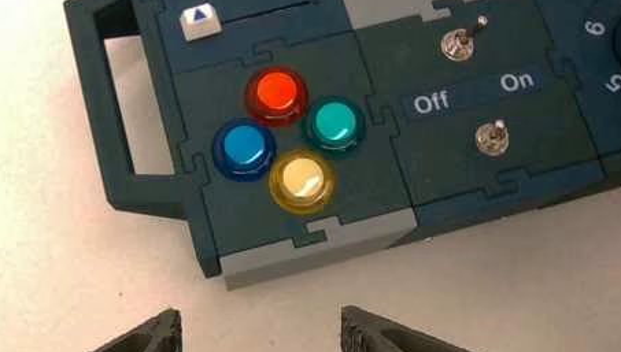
At what distance from the camera does the point at (265, 177) appear?
~0.304 meters.
Measure the straight-line distance from the point at (588, 49) to the point at (265, 177).
~0.186 meters.
Give the depth of the point at (603, 66) relative to the camera.
~0.343 meters.
distance from camera to the point at (136, 104)?
~0.398 meters.
How far from the camera would you say the point at (76, 126) is?
~0.391 meters.
Estimate, in the real 3D scene, the distance from the point at (122, 244) to the point at (603, 66).
~0.294 meters.
